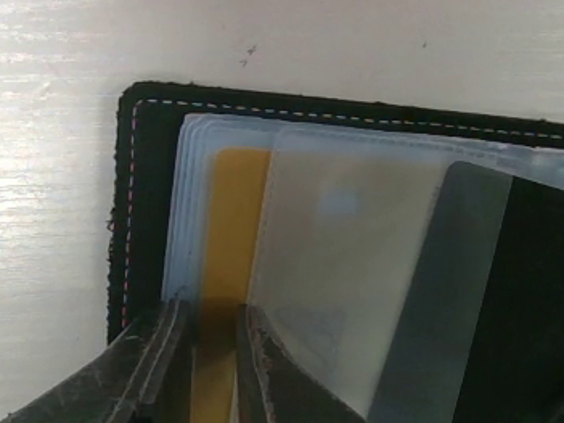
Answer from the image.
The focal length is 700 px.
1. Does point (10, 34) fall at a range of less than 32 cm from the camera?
Yep.
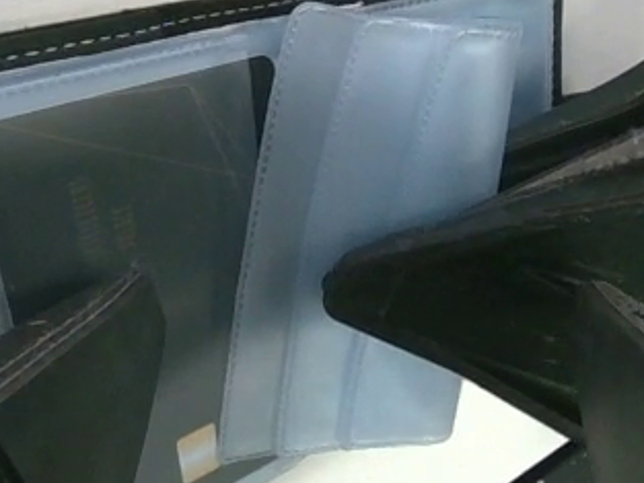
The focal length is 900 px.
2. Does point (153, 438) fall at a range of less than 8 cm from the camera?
Nope.
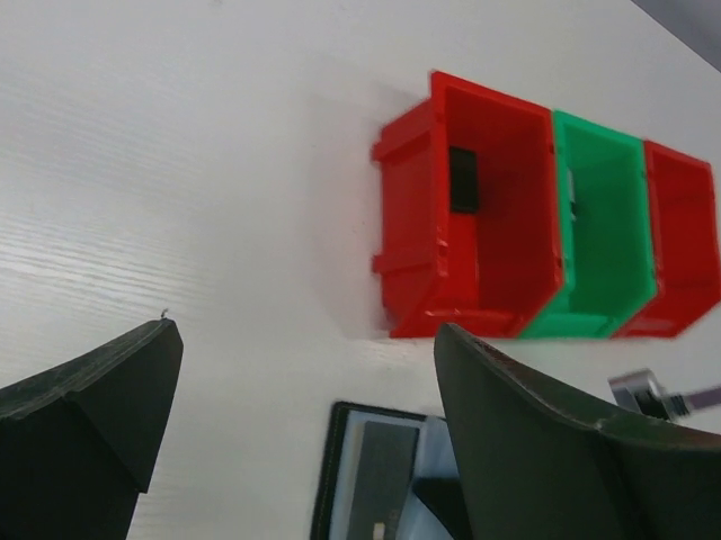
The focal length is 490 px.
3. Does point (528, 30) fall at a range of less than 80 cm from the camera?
Yep.
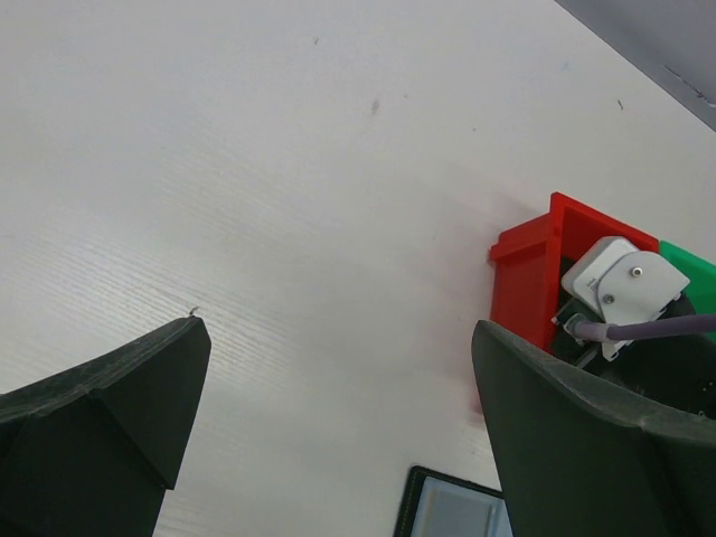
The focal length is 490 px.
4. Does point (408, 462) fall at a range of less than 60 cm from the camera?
Yep.
